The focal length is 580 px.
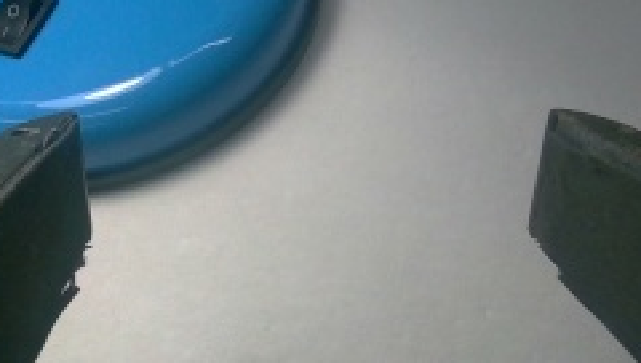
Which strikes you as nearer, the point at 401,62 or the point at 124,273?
the point at 124,273

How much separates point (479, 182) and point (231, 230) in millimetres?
64

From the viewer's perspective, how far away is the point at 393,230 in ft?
0.480

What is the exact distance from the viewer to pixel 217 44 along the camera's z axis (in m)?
0.146

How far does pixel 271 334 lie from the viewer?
0.445ft

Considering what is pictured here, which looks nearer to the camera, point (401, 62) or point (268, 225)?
point (268, 225)

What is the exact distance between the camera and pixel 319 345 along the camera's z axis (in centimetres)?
13.4

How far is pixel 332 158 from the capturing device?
156 millimetres

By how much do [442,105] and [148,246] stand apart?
0.087m

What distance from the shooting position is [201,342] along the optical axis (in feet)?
0.443

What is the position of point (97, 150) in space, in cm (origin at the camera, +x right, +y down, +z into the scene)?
(-5.7, -0.8, 14.2)

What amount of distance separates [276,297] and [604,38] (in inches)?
4.68

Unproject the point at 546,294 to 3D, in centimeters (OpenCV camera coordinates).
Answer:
(5.1, 2.6, 13.9)

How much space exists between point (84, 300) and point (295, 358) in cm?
5.4

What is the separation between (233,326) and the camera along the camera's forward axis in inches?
5.37

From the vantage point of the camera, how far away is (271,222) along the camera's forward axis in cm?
14.8

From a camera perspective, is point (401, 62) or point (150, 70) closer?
point (150, 70)
